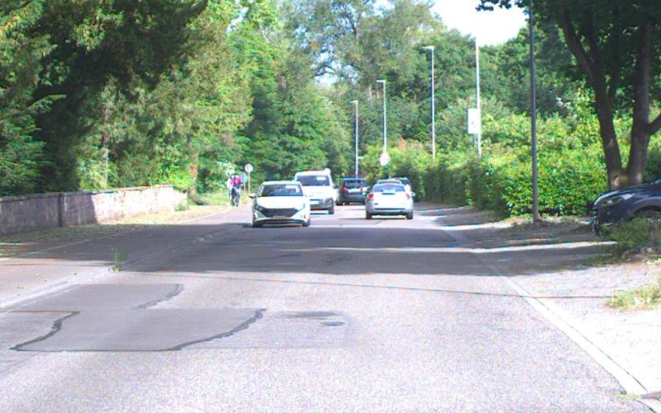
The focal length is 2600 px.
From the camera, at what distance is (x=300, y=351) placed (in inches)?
853

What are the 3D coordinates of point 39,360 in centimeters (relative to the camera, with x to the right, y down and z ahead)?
(-232, 121, 2076)

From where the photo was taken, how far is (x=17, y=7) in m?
52.4

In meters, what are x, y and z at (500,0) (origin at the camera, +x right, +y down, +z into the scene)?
(3.82, -4.59, 58.33)

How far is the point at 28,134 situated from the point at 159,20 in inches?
184

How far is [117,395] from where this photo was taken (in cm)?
1766

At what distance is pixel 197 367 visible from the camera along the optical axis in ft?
65.3

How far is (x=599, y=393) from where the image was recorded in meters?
17.7

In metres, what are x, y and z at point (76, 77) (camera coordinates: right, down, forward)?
(-6.60, -3.33, 67.84)

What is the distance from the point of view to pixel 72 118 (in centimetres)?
7378

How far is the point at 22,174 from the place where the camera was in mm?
66044

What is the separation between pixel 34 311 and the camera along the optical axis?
28.1 meters

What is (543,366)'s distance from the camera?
780 inches
